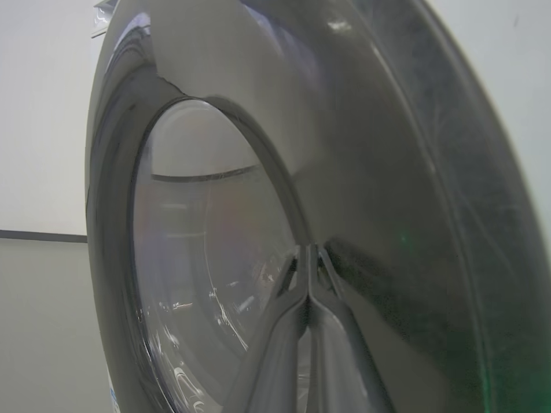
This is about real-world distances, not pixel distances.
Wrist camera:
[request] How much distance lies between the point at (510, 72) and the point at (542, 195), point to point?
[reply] It comes to 0.048 m.
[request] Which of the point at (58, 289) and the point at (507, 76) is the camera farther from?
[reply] The point at (58, 289).
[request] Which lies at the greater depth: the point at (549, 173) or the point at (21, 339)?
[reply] That would be the point at (21, 339).
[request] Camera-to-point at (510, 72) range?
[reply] 0.097 m or so.
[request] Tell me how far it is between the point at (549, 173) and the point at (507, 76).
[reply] roughly 0.040 m
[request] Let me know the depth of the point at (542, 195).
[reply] 0.092 m from the camera.
